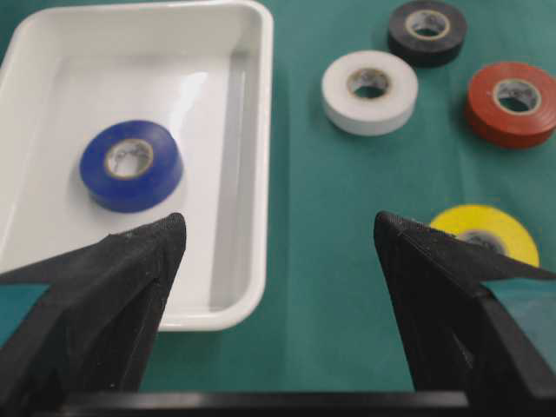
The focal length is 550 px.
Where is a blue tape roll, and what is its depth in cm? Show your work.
Position in the image: (132, 167)
Endpoints: (87, 188), (175, 144)
Apparent span = √((175 − 87)² + (188 − 144)²) = 98 px
Physical span ≈ 7.2 cm
Distance from the camera = focal length × physical span / apparent span = 550 × 7.2 / 98 = 40.4 cm
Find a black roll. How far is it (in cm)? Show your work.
Position in the image: (427, 30)
Endpoints: (388, 33), (465, 33)
Apparent span = 465 − 388 = 77 px
Physical span ≈ 6.4 cm
Distance from the camera = focal length × physical span / apparent span = 550 × 6.4 / 77 = 45.7 cm
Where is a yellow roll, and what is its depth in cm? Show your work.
Position in the image: (464, 221)
Endpoints: (445, 211), (535, 245)
Apparent span = √((535 − 445)² + (245 − 211)²) = 96 px
Physical span ≈ 6.1 cm
Distance from the camera = focal length × physical span / apparent span = 550 × 6.1 / 96 = 34.9 cm
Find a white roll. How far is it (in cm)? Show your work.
Position in the image: (367, 74)
Endpoints: (322, 93), (417, 93)
Apparent span = 417 − 322 = 95 px
Physical span ≈ 7.4 cm
Distance from the camera = focal length × physical span / apparent span = 550 × 7.4 / 95 = 42.8 cm
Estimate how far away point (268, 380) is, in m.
0.349
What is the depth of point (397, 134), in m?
0.441
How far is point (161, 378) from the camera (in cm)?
35.4
